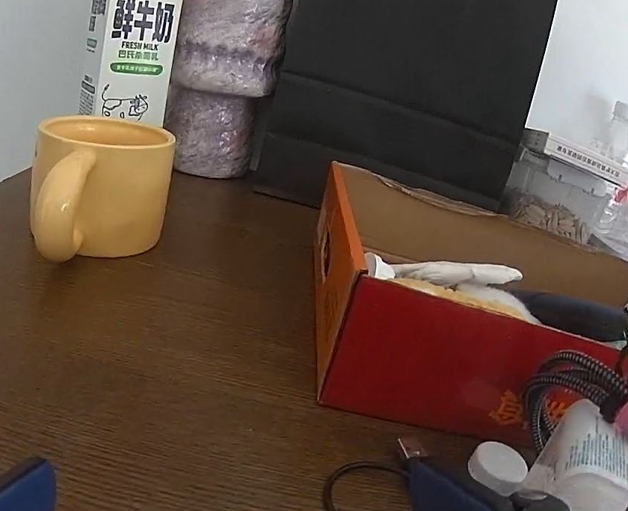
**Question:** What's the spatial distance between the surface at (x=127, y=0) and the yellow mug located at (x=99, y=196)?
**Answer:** Close to 0.24 m.

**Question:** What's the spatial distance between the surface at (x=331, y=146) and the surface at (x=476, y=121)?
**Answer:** Close to 0.15 m.

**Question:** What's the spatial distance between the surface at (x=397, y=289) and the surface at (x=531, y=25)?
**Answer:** Close to 0.42 m.

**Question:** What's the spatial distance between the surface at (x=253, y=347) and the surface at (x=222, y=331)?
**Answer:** Close to 0.02 m.

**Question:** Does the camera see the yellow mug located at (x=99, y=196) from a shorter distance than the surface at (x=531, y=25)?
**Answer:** Yes.

